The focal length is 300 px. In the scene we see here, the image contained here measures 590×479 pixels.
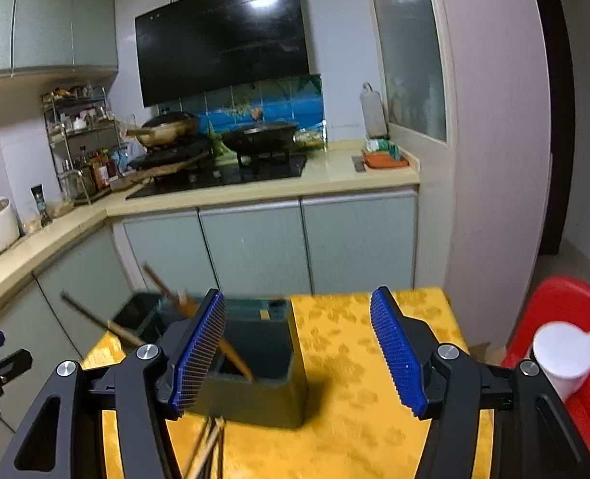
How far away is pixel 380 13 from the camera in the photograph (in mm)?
973

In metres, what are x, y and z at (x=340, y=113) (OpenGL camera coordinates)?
(0.219, 0.600, -1.317)

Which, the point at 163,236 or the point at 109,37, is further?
the point at 109,37

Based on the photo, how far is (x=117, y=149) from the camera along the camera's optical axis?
137.1 cm

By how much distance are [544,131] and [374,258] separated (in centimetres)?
69.5

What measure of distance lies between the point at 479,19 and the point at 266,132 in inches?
31.19

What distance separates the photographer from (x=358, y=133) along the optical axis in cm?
135.2

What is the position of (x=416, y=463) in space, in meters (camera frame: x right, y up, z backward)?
(0.132, -0.253, -0.238)

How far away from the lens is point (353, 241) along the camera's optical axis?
0.989 m

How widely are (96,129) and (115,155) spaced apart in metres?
0.186

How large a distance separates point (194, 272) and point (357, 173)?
0.712m

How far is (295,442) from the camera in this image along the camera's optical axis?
295 millimetres

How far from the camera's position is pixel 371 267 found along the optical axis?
3.377 ft

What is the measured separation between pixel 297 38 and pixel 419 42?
63.4 centimetres

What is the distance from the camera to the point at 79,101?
3.547 feet

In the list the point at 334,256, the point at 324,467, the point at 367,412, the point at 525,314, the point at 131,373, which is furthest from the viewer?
the point at 334,256

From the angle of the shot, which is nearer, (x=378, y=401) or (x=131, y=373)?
(x=131, y=373)

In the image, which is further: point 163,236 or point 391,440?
point 163,236

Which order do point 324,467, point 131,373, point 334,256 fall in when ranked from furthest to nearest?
point 334,256
point 324,467
point 131,373

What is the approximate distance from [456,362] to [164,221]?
1097 millimetres

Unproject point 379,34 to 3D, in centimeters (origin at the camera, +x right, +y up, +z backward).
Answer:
(39.4, 95.2, -109.9)

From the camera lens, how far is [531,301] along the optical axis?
51.2 centimetres

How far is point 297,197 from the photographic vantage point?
0.944 metres
